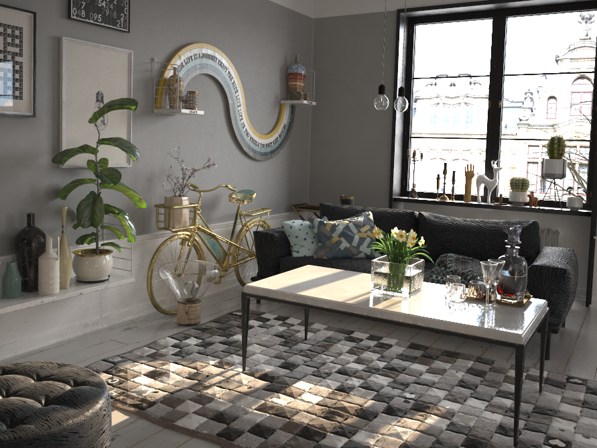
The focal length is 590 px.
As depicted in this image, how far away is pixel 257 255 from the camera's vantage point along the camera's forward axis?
4.77 metres

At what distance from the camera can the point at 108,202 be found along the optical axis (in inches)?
158

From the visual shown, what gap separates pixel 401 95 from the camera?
3115 mm

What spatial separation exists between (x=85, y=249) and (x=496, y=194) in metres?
3.71

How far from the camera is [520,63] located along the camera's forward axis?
34.0 metres

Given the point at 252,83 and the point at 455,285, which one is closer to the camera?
the point at 455,285

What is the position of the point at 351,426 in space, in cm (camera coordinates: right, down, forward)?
(24, 91, 274)

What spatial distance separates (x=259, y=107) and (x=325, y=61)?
1121 millimetres

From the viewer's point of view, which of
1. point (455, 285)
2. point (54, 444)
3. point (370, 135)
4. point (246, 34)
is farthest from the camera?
point (370, 135)

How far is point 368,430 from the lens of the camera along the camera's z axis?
8.89 feet

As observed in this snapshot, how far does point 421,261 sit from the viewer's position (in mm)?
3180

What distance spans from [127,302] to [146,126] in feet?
4.17

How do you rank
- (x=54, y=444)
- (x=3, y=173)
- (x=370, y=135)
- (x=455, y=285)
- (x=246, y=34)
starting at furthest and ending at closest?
(x=370, y=135)
(x=246, y=34)
(x=3, y=173)
(x=455, y=285)
(x=54, y=444)

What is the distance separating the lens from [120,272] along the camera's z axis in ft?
13.7

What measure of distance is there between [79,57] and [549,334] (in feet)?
11.1

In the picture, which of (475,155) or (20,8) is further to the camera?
(475,155)

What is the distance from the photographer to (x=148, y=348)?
11.9ft

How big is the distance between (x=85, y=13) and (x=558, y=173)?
12.9ft

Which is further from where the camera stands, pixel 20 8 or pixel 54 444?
pixel 20 8

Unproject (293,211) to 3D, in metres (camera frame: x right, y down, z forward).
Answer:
(-0.05, -0.13, 6.15)

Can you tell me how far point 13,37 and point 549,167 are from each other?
4.22 meters

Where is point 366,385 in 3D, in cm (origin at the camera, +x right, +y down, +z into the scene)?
(36, 85, 321)

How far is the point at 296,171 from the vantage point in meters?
6.14
